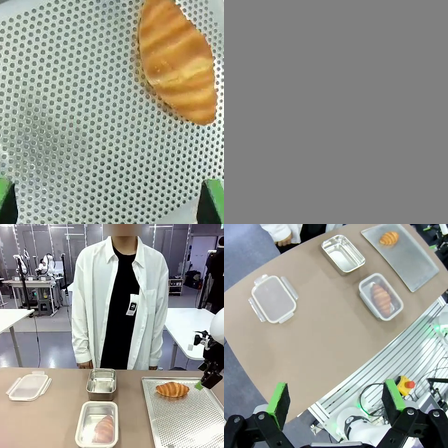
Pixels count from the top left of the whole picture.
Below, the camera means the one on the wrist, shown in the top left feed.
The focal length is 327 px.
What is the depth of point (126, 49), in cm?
33.7
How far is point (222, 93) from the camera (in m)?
0.364
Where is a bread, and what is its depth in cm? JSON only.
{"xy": [176, 56], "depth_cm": 30.1}
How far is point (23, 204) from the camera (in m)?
0.307
